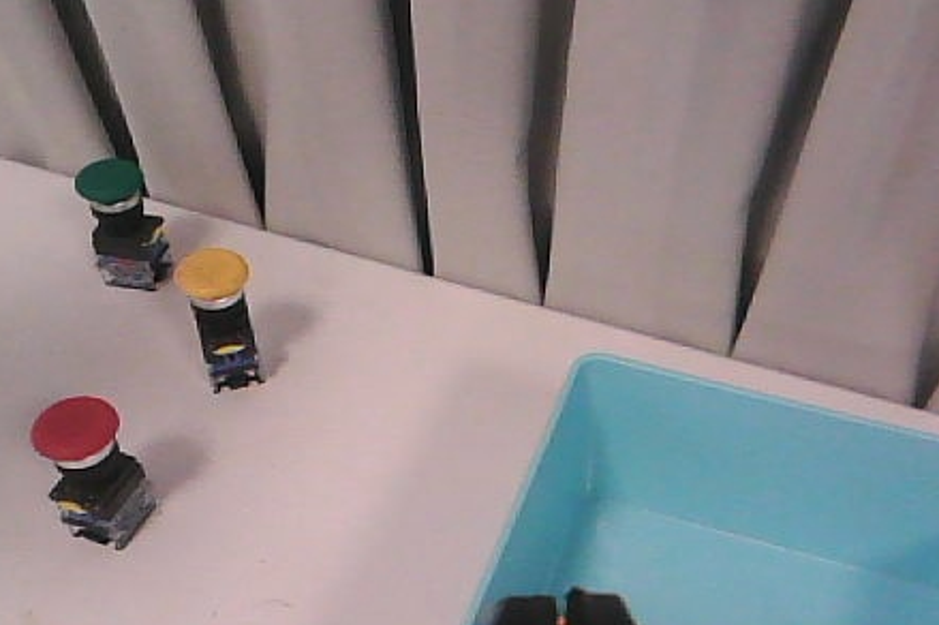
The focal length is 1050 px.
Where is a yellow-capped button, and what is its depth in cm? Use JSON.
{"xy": [212, 272], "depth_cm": 57.4}
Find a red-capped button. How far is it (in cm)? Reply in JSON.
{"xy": [75, 427], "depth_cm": 49.9}
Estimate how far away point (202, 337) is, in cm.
59.5
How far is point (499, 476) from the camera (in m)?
0.59
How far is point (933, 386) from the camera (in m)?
0.66
